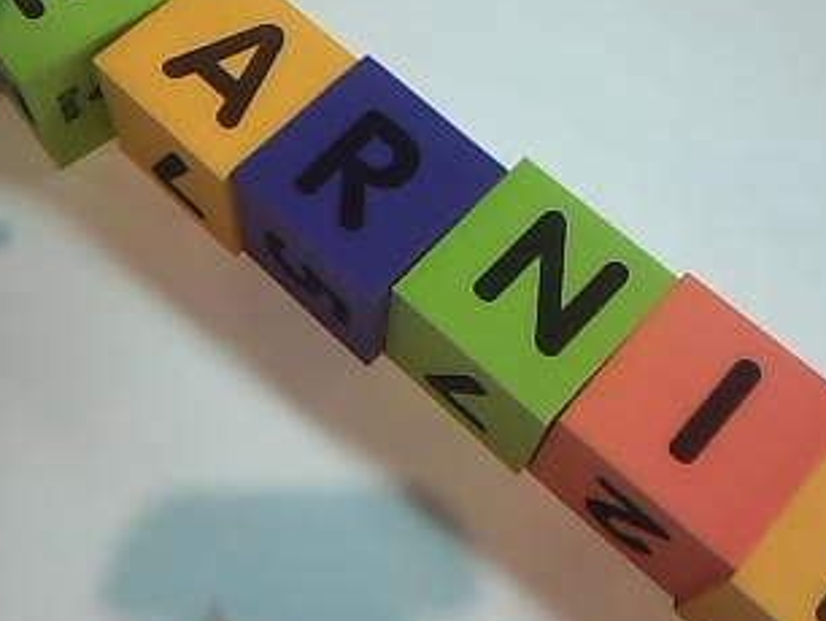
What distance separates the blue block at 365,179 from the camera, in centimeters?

It's 30.9 cm away.

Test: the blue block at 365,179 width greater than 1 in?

yes

